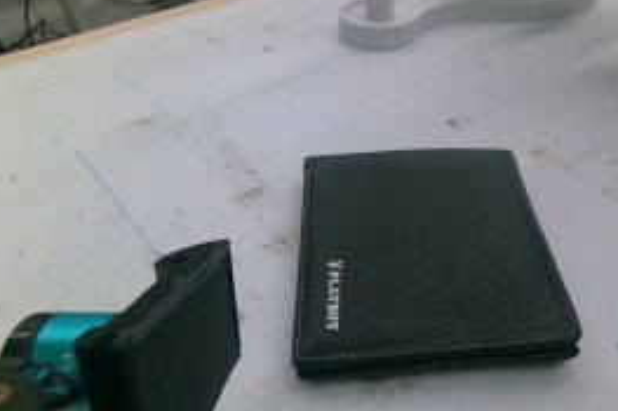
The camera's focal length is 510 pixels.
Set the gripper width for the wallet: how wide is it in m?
approximately 0.10 m
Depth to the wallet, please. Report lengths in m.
approximately 0.20 m
